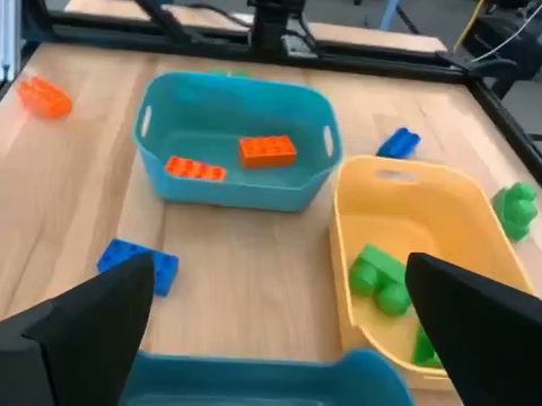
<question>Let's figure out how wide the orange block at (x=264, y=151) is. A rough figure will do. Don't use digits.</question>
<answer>four centimetres</answer>
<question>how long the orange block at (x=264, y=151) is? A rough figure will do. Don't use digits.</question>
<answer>six centimetres</answer>
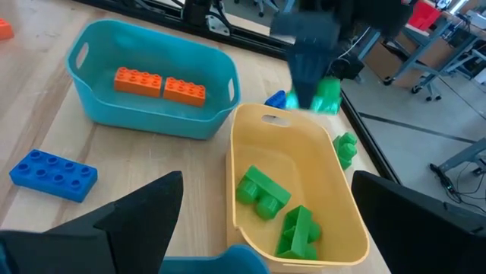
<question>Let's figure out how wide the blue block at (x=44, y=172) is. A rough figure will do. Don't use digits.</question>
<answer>three centimetres</answer>
